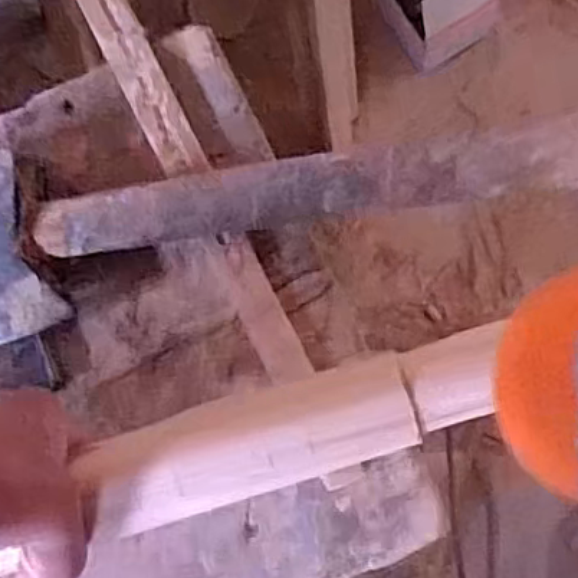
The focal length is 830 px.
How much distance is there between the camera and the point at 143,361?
44.2cm

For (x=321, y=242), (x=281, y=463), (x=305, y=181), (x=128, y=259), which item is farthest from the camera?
(x=321, y=242)

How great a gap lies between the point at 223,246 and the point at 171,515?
0.468 ft

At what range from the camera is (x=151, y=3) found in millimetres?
1199

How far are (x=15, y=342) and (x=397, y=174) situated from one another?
212 millimetres

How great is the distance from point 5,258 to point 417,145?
0.680 feet

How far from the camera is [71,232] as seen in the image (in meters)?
0.419

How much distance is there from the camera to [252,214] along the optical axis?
40.7 centimetres

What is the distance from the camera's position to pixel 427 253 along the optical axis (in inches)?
43.54

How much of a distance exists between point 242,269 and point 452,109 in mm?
794

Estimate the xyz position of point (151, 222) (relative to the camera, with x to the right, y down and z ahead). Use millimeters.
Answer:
(-66, -32, 410)

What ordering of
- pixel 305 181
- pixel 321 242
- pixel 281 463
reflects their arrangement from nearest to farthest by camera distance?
pixel 281 463, pixel 305 181, pixel 321 242

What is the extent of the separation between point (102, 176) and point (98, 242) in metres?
0.049

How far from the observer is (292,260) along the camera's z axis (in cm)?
43.3

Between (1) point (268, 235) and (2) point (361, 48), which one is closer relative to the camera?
(1) point (268, 235)

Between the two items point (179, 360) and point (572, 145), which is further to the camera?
point (179, 360)

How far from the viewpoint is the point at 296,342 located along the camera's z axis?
1.389 ft

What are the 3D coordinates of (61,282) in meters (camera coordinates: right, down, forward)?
(-0.116, -0.003, 0.434)

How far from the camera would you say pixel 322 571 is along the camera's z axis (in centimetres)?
41.7

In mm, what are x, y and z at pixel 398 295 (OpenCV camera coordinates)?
(147, 9, 1102)

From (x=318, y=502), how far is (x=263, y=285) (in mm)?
114

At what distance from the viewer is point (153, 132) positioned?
1.435 ft

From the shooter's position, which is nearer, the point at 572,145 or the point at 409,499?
the point at 572,145
